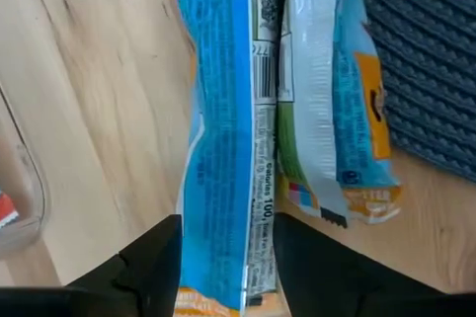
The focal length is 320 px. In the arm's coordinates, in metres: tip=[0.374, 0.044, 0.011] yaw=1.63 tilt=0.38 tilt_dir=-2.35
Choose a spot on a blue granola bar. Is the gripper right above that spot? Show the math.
Blue granola bar: at (222, 141)
Spot straight below the gripper: (230, 230)
Error right in the image ≈ -0.001 m
Error up in the image ≈ 0.029 m
Image right, in the arm's axes = (cos(yaw), sin(yaw)) = (cos(1.63), sin(1.63)) = (-0.059, 0.998)
Image up, in the arm's axes = (-sin(yaw), cos(yaw)) = (-0.998, -0.059)
Move = error right × image right + error up × image up = -0.001 × (-0.059, 0.998) + 0.029 × (-0.998, -0.059) = (-0.029, -0.003) m
New position = tip + move = (0.374, 0.044) + (-0.029, -0.003) = (0.345, 0.041) m
Distance to move = √((-0.029)² + (-0.003)²) = 0.029 m
Lined up (within 0.02 m)? 0.029 ≥ 0.02, so no
